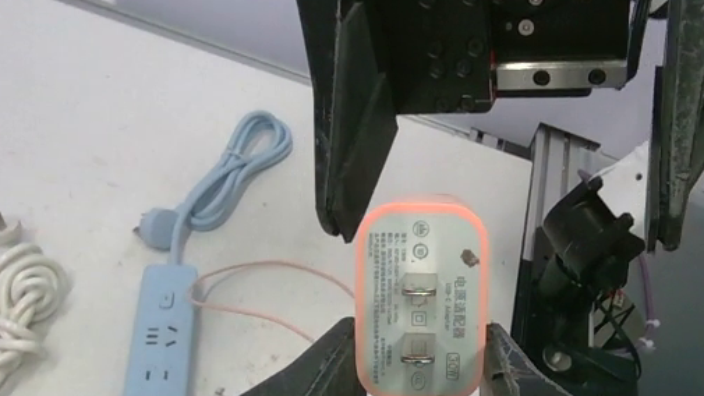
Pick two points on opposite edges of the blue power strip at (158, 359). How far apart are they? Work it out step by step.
Physical size: about 4.6 cm
Endpoints: (130, 355), (191, 365)
Size in pixels = sqrt((191 - 130)^2 + (365 - 355)^2) = 62 px
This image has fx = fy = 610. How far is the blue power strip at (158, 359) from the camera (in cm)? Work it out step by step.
Distance from the camera = focal length * physical size / size in pixels = 610 * 4.6 / 62 = 45.3 cm
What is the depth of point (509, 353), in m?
0.117
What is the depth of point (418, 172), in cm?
72.9
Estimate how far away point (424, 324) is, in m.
0.123
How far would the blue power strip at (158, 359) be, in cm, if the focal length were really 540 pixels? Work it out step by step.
Distance from the camera = focal length * physical size / size in pixels = 540 * 4.6 / 62 = 40.1 cm
